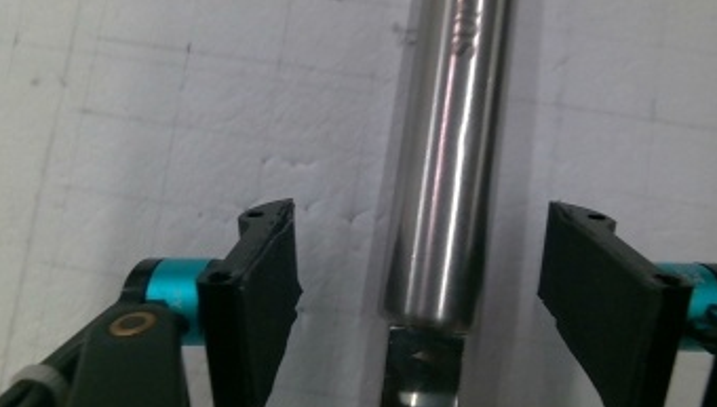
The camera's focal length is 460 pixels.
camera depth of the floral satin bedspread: Can't see any floral satin bedspread.
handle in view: Yes.
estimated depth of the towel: Can't see any towel.
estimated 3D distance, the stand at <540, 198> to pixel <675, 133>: Not found.
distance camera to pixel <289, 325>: 10 cm.
